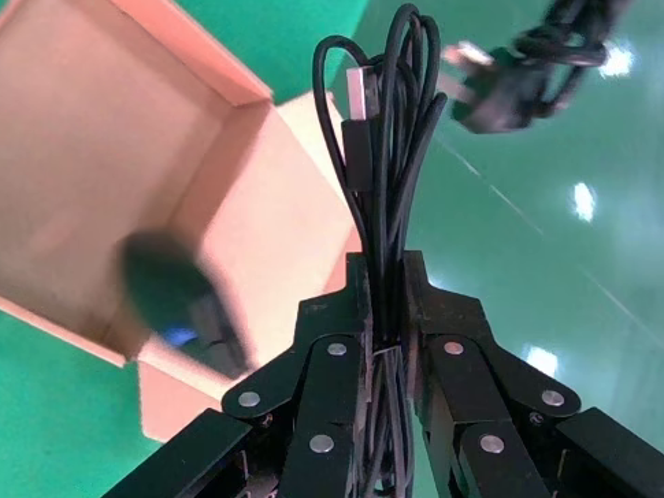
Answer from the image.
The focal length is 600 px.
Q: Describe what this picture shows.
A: A black gripper holds a bundle of black cable with a USB-style plug above a green surface, with an open cardboard box and blurry dark objects nearby.
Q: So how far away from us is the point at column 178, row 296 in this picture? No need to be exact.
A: 43cm
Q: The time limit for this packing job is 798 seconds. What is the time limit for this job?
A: The time limit is 798 seconds.
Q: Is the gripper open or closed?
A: The gripper is closed around a bundle of black cable.
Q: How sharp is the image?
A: Sharp in the centre, with blurry areas elsewhere.
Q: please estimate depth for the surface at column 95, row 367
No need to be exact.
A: 45cm
